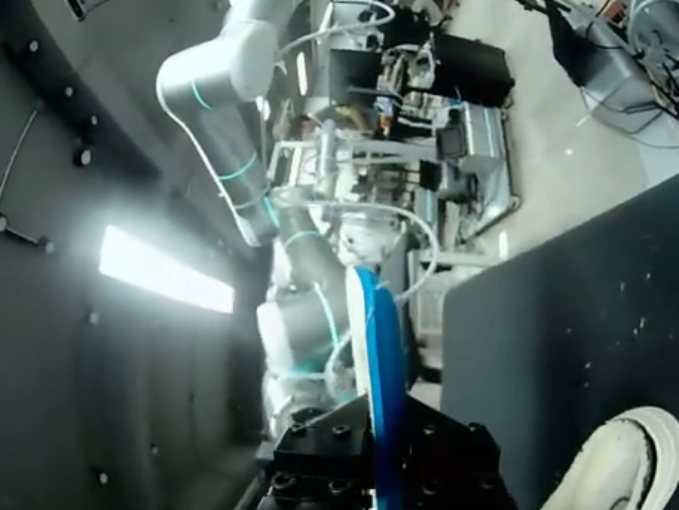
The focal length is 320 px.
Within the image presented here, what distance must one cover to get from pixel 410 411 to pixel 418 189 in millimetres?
3453

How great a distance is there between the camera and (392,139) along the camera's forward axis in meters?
2.361

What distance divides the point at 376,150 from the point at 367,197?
5.851 feet

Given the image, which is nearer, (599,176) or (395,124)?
(599,176)

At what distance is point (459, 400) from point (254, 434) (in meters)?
5.280

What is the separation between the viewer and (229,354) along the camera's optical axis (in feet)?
14.477

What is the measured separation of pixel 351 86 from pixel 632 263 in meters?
2.230

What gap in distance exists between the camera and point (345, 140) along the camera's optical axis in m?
1.963

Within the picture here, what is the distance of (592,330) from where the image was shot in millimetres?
208

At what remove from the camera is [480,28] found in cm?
209.4

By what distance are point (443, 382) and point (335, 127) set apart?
66.55 inches

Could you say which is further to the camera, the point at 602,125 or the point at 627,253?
the point at 602,125

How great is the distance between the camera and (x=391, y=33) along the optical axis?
3047mm

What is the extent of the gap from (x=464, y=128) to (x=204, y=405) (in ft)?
13.590

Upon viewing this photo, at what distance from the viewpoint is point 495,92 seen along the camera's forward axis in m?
1.723

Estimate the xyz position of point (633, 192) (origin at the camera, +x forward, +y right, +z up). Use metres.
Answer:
(0.714, 0.994, 0.257)

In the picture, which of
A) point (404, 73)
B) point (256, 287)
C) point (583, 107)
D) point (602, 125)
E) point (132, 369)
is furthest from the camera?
point (256, 287)

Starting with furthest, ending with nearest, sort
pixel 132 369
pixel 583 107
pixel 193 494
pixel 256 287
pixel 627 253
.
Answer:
pixel 256 287 → pixel 193 494 → pixel 132 369 → pixel 583 107 → pixel 627 253

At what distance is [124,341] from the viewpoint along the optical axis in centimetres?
225.9

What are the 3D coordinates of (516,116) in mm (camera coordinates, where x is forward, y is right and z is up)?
(1627, 1073, 914)

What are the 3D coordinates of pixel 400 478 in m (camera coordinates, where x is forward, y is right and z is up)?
(0.076, 0.016, -0.067)

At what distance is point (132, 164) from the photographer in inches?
87.74

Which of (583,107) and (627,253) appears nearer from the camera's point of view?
(627,253)
